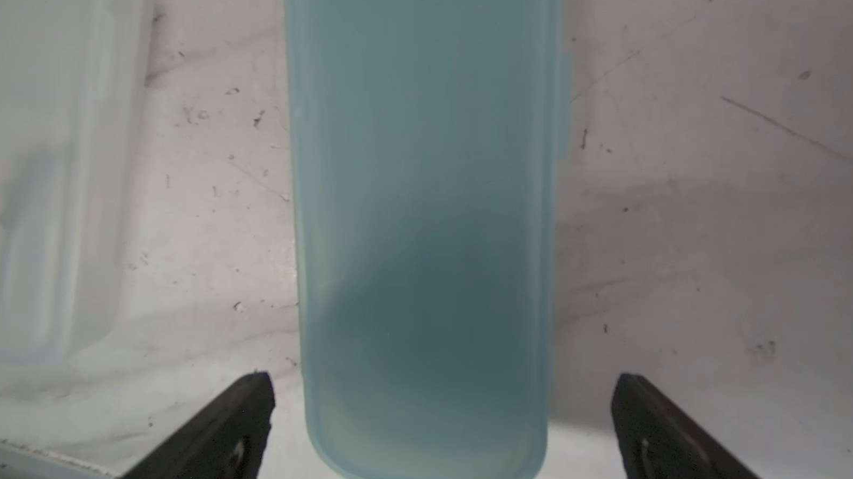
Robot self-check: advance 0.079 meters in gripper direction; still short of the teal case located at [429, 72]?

no

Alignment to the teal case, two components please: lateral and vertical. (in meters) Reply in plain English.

Go 0.006 meters left and 0.069 meters up.

